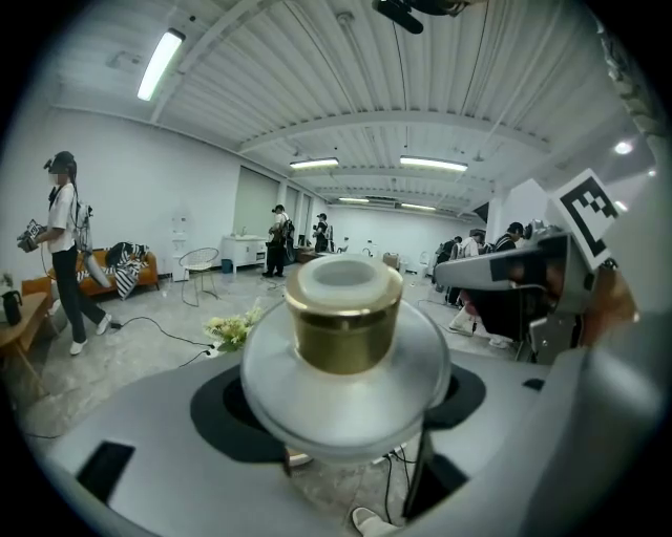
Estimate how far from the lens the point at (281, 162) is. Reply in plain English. Seen from the camera, the point at (281, 162) lies at a depth of 359.2 centimeters.
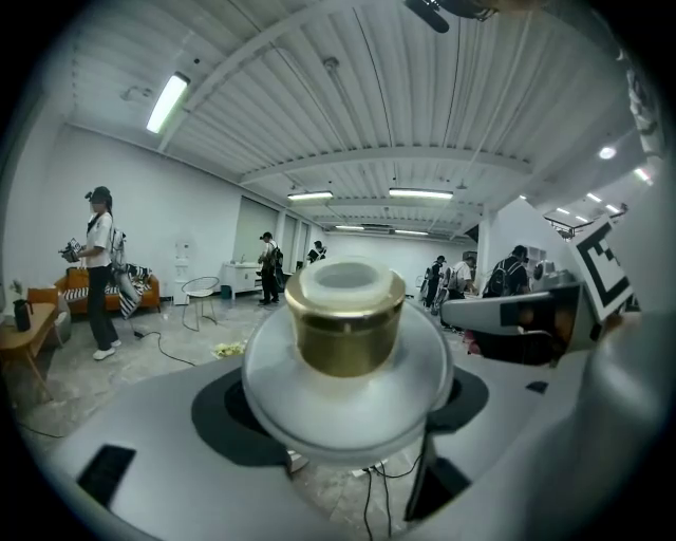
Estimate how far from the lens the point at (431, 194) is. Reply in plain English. Seen from the camera, the point at (431, 194) lies at a depth of 251.4 centimeters.
